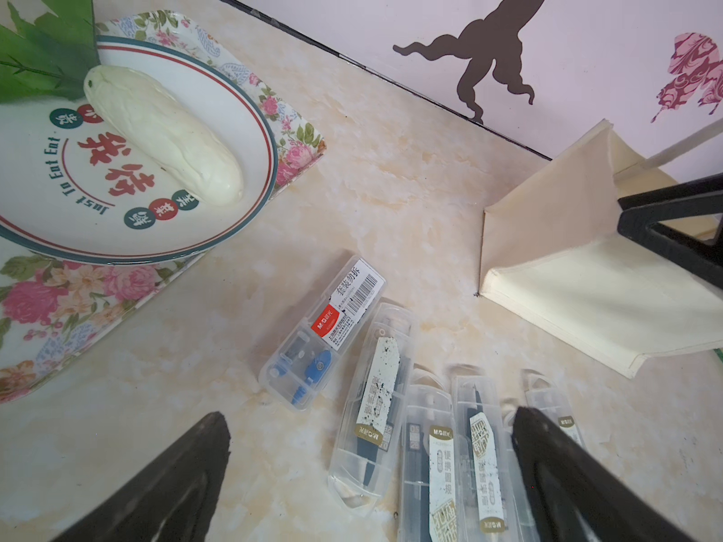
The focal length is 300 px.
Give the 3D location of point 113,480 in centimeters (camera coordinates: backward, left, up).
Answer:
(-17.2, 13.5, -10.7)

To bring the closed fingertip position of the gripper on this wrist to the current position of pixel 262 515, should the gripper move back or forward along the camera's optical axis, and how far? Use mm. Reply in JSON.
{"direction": "forward", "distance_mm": 94}

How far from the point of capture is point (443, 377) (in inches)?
10.91

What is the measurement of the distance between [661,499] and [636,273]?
24.2cm

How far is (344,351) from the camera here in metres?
0.24

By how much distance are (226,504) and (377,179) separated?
29.4 cm

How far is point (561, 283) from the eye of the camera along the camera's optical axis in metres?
0.29

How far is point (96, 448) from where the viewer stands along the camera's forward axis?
17.5cm

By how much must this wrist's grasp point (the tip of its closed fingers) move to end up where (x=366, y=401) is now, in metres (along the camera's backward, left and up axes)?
(-0.126, -0.002, -0.041)

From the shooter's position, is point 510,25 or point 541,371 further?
point 510,25

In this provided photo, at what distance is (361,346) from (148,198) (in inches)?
7.74

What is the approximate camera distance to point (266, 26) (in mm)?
375

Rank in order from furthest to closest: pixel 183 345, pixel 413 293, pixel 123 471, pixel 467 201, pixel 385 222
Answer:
pixel 467 201 → pixel 385 222 → pixel 413 293 → pixel 183 345 → pixel 123 471

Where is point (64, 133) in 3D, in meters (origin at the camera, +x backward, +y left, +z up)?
(-0.222, 0.216, 0.094)

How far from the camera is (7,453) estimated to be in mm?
162

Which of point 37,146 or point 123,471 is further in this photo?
point 37,146

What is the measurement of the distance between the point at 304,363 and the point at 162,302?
0.11 metres

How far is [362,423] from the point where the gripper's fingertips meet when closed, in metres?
0.13

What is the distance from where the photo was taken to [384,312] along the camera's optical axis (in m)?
0.27

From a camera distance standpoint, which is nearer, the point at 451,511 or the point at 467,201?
the point at 451,511

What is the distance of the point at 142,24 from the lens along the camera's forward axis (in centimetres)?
28.7

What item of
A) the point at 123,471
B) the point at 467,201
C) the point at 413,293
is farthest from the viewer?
the point at 467,201

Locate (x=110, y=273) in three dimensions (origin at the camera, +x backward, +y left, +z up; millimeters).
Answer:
(-206, 168, -2)

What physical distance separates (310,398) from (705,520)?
452 millimetres

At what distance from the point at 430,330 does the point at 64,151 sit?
317 mm

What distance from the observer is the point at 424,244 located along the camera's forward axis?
13.07 inches

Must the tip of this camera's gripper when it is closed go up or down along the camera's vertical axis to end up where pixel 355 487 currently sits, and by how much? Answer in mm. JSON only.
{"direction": "down", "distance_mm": 84}
